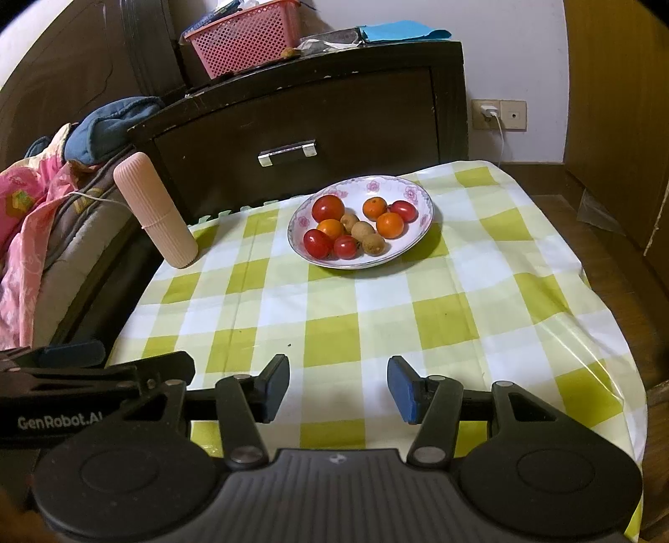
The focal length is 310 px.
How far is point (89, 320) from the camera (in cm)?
34.5
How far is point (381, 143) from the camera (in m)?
0.43
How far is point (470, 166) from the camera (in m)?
0.42
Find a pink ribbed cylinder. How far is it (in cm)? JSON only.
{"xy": [140, 185], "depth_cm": 33.6}
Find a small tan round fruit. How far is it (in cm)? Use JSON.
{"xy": [361, 229], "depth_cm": 36.2}
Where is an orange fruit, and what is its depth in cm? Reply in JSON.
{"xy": [389, 225], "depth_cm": 35.6}
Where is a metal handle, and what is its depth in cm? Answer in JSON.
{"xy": [287, 153], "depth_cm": 43.2}
